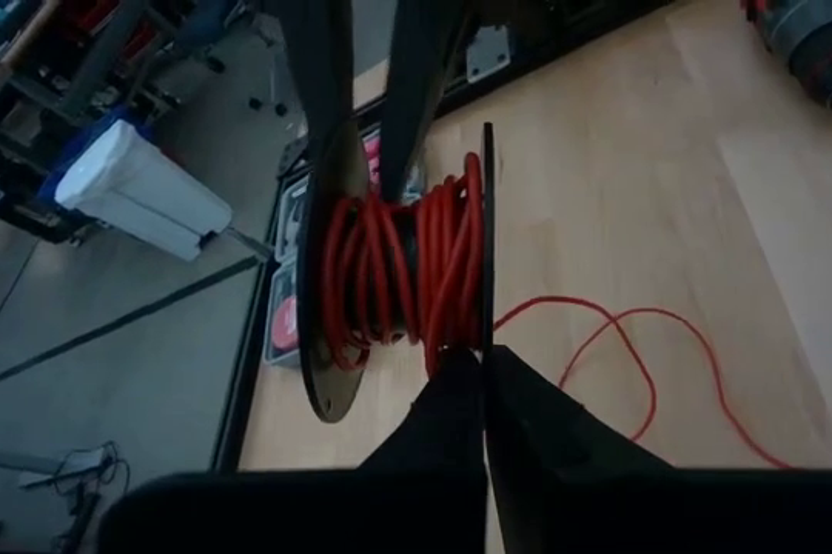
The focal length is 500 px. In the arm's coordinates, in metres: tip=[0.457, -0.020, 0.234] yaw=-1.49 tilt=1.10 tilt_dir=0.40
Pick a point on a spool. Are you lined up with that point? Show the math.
Spool: at (399, 277)
Where the gripper would land if lowered vertically: (693, 541)
Error right in the image ≈ -0.013 m
Error up in the image ≈ 0.018 m
Image right, in the arm's axes = (cos(yaw), sin(yaw)) = (cos(-1.49), sin(-1.49)) = (0.081, -0.997)
Image up, in the arm's axes = (-sin(yaw), cos(yaw)) = (0.997, 0.081)
Move = error right * image right + error up * image up = -0.013 * (0.081, -0.997) + 0.018 * (0.997, 0.081) = (0.017, 0.014) m
Target = tip + move = (0.457, -0.020) + (0.017, 0.014) = (0.474, -0.006) m
Length of the move = sqrt(0.017^2 + 0.014^2) = 0.022 m
Lined up (within 0.02 m)? 0.022 >= 0.02, so no
